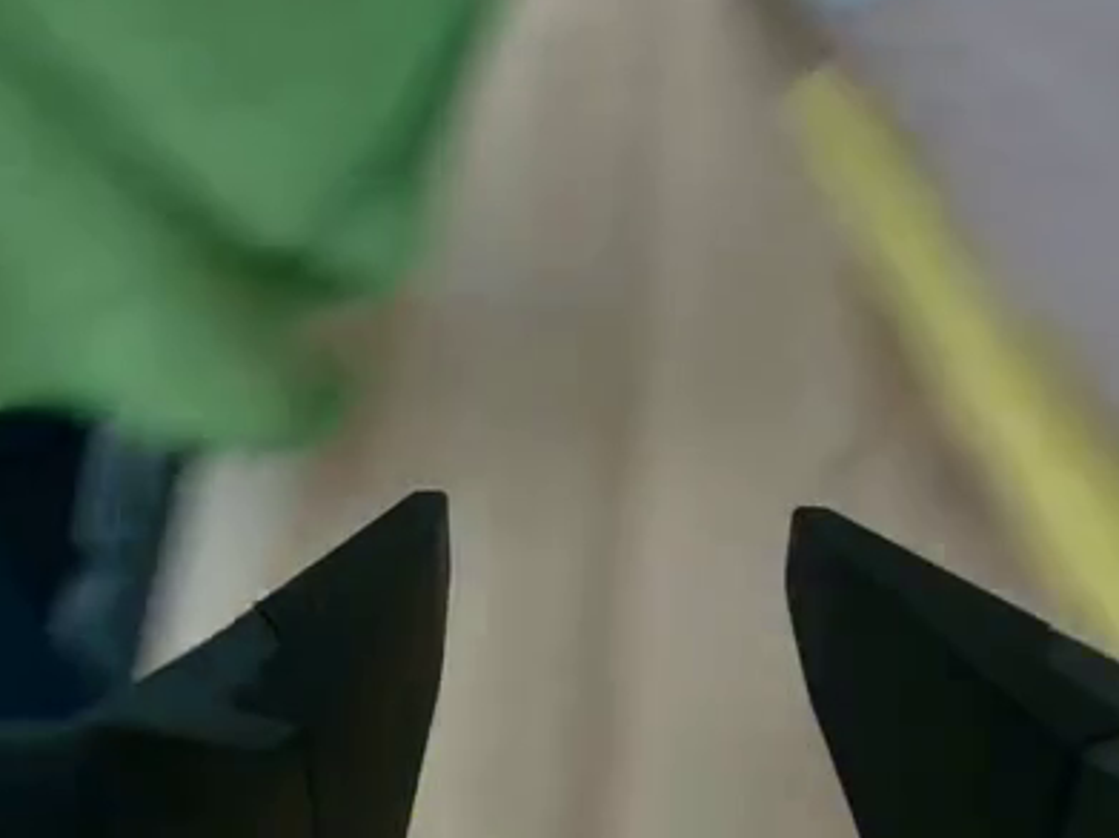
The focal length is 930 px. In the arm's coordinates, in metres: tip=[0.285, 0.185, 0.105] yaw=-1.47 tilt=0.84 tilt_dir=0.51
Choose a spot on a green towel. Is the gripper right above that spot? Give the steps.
Green towel: at (78, 72)
Spot straight below the gripper: (788, 640)
Gap right in the picture: about -0.090 m
Gap up in the picture: about 0.084 m
Picture right, in the arm's axes = (cos(yaw), sin(yaw)) = (cos(-1.47), sin(-1.47)) = (0.101, -0.995)
Picture up, in the arm's axes = (-sin(yaw), cos(yaw)) = (0.995, 0.101)
Move = gap right * picture right + gap up * picture up = -0.090 * (0.101, -0.995) + 0.084 * (0.995, 0.101) = (0.074, 0.098) m
Goal = tip + move = (0.285, 0.185) + (0.074, 0.098) = (0.359, 0.283) m
Distance to move = sqrt(0.074^2 + 0.098^2) = 0.123 m
Lined up (within 0.02 m)? 0.123 >= 0.02, so no
